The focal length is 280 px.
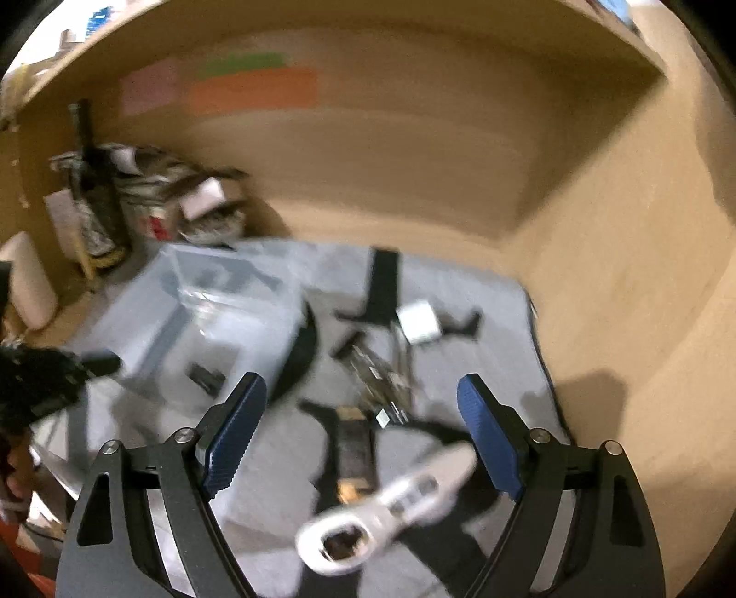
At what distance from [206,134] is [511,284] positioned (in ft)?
1.654

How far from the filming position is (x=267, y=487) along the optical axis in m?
0.177

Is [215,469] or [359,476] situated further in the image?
[359,476]

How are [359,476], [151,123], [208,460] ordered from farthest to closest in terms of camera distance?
[151,123] → [359,476] → [208,460]

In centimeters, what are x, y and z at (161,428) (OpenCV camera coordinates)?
(-18.0, 11.1, 19.1)

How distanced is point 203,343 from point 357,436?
186 millimetres

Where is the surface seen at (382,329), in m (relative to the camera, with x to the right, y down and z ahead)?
(0.024, 0.026, 0.309)

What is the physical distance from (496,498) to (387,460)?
102 millimetres

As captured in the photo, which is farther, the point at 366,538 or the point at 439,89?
the point at 439,89

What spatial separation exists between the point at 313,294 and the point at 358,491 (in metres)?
0.225

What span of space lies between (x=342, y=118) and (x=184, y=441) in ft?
1.276

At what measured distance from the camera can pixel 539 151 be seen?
30.1cm

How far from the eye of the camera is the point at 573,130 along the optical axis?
0.712 feet

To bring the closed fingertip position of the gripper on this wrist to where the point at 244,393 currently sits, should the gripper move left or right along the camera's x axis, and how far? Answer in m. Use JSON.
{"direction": "left", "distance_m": 0.042}

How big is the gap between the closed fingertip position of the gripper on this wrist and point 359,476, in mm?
107

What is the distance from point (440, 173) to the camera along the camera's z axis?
359 millimetres

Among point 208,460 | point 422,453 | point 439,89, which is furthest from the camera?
point 439,89

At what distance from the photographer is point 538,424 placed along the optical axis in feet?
0.730

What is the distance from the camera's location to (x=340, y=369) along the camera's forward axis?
267mm

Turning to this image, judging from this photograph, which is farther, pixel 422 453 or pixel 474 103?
pixel 474 103

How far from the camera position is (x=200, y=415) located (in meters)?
0.210

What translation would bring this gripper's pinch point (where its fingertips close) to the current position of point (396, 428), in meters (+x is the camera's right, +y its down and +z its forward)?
(0.029, 0.069, 0.098)

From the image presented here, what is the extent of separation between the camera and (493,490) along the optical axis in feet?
0.597

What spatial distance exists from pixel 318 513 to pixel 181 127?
1.757ft

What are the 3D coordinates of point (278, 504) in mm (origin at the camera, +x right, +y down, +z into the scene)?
(-62, 150, 169)

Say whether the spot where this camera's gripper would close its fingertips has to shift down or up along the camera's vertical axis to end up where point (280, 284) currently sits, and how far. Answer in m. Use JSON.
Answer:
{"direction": "up", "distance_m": 0.057}

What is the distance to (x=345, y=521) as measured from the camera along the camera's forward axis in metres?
0.140
